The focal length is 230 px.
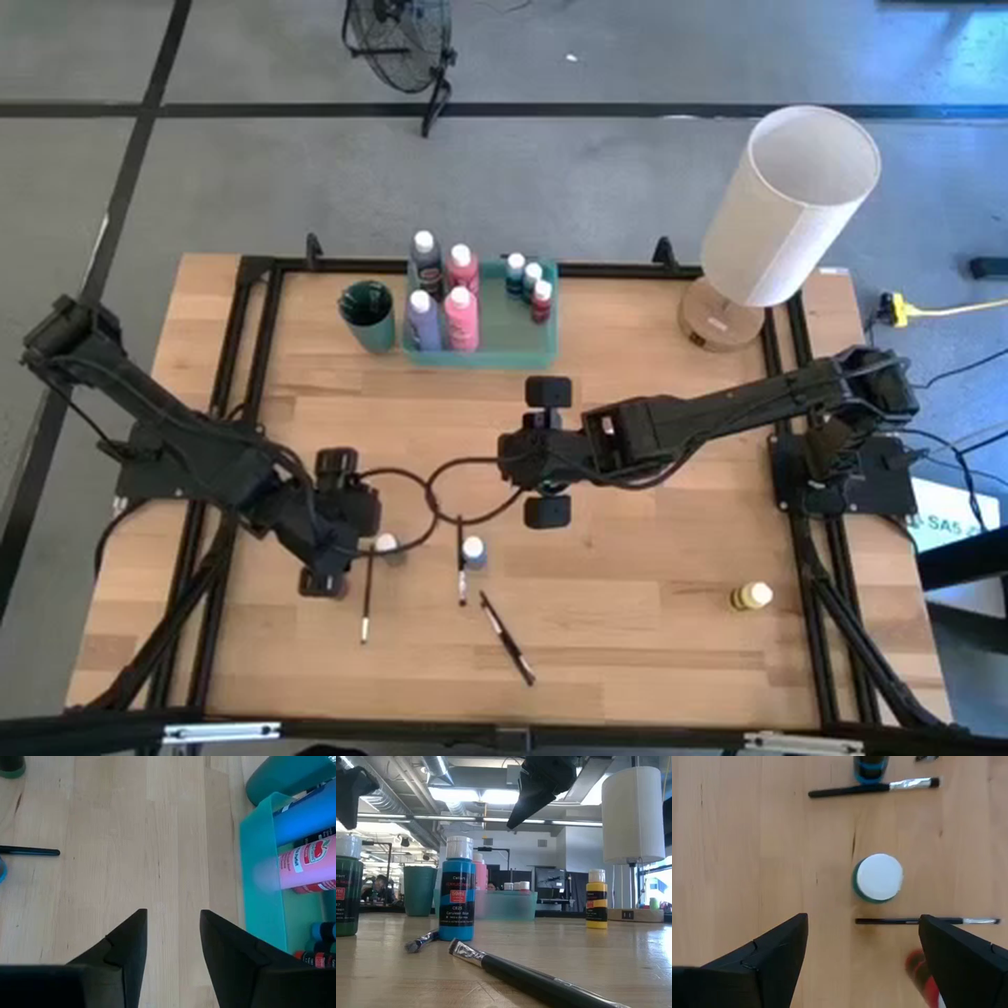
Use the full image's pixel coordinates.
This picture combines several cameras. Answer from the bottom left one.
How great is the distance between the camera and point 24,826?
23.0 cm

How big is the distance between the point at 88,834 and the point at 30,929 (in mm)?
118

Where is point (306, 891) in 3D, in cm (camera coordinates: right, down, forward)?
(22.0, 1.5, 37.2)

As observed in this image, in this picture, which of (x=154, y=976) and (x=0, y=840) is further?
(x=154, y=976)

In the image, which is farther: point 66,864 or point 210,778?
point 210,778

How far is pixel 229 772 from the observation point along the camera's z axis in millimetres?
380

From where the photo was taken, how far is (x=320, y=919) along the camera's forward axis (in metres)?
0.399

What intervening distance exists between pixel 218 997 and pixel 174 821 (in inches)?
10.23

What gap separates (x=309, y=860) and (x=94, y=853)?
0.822 feet

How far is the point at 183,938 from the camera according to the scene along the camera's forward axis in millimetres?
283

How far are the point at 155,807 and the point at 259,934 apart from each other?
0.712 ft

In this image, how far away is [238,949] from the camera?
70mm

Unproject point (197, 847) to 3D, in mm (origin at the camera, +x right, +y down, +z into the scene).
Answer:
(40, -48, 321)

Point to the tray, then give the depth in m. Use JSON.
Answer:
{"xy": [268, 896], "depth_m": 0.294}

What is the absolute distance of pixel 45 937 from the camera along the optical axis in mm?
219

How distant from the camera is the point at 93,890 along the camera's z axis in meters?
0.248

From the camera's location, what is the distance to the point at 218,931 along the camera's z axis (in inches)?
3.32

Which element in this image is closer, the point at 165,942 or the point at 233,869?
the point at 165,942
